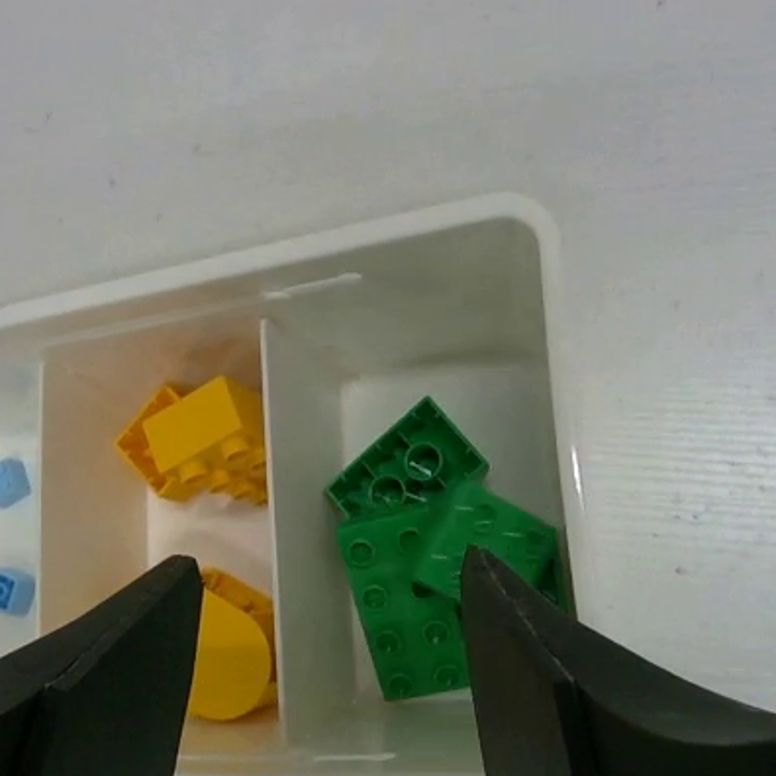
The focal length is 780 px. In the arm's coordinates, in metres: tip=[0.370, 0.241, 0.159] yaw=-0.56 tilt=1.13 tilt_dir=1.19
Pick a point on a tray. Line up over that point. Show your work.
Tray: at (402, 298)
Going straight down, the gripper lands at: (452, 597)
Offset right in the image ≈ -0.004 m
Offset up in the image ≈ 0.085 m
Image right, in the arm's axes = (cos(yaw), sin(yaw)) = (cos(-0.56), sin(-0.56)) = (0.847, -0.531)
Image up, in the arm's axes = (-sin(yaw), cos(yaw)) = (0.531, 0.847)
Move = offset right × image right + offset up × image up = -0.004 × (0.847, -0.531) + 0.085 × (0.531, 0.847) = (0.042, 0.074) m
New position = tip + move = (0.370, 0.241) + (0.042, 0.074) = (0.412, 0.315) m
Distance to move = √(0.042² + 0.074²) = 0.085 m
Lined up before moving (within 0.02 m)? 0.085 ≥ 0.02, so no
